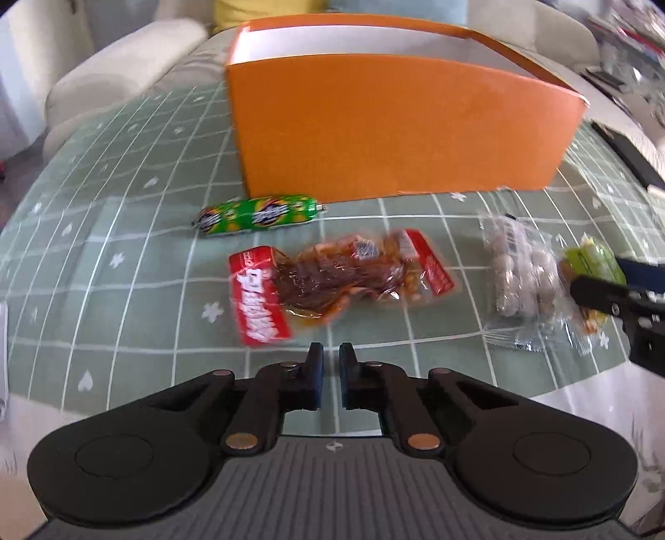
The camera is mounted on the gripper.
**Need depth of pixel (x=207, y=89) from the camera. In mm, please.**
382 millimetres

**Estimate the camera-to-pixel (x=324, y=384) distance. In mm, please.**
158 millimetres

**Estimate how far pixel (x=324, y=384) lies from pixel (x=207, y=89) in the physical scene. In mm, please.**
451 millimetres

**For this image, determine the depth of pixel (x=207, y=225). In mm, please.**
201 millimetres

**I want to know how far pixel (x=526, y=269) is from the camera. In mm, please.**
176 millimetres

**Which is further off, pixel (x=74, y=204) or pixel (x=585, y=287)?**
pixel (x=74, y=204)

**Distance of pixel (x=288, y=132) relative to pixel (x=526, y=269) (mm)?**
176 millimetres

